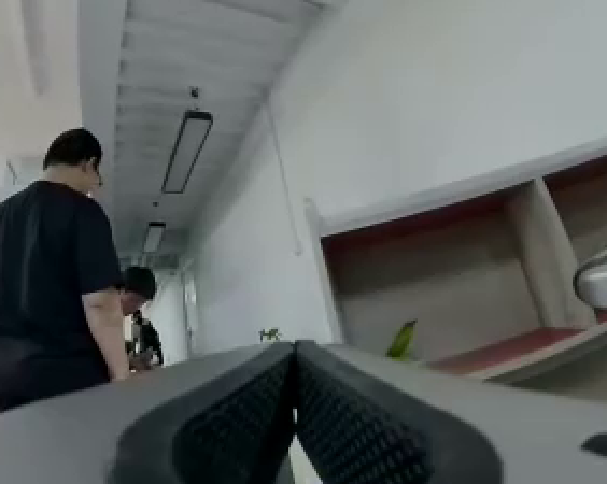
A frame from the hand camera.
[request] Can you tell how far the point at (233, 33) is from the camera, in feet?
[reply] 5.0 ft
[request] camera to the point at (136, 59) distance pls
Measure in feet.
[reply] 5.0 ft
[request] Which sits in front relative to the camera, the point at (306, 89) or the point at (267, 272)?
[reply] The point at (306, 89)
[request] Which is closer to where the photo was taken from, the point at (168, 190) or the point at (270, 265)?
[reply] The point at (270, 265)
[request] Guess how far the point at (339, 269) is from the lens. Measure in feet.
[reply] 1.7 ft
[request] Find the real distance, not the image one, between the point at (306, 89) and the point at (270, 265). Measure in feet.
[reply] 3.7 ft
